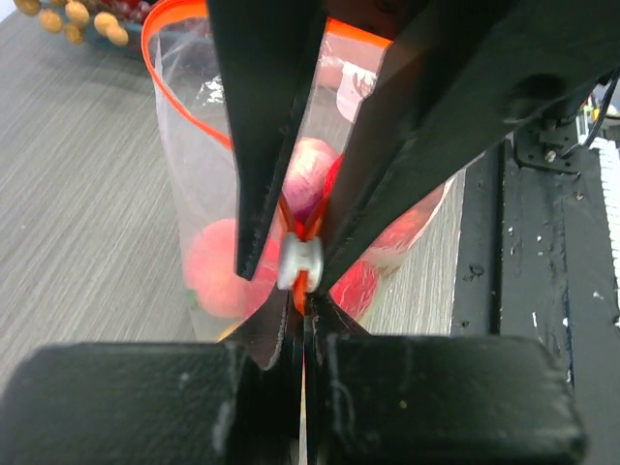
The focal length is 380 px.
Which is farther away in this picture, the white slider near (298, 262) or the spot at (553, 241)? the spot at (553, 241)
How much further from the camera does the orange zipper strip near (303, 291) appear to be than the spot at (420, 24) in millimetres? 39 millimetres
Looking at this photo, what's the depth of the spot at (510, 233) in millimetres? 388 millimetres
